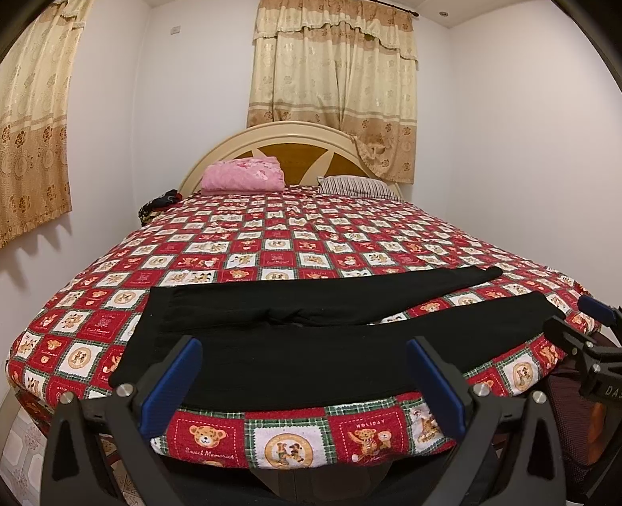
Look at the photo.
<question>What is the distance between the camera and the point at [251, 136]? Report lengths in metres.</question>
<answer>~1.798 m</answer>
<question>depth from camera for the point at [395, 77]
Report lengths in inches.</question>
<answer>~67.2 in</answer>
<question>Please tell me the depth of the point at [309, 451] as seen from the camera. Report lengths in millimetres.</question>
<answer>~199 mm</answer>
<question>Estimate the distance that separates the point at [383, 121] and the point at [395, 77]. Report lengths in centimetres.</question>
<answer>~49.8 cm</answer>
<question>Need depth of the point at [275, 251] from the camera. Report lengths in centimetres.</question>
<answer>~67.7 cm</answer>
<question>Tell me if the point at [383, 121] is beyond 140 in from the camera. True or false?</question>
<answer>false</answer>
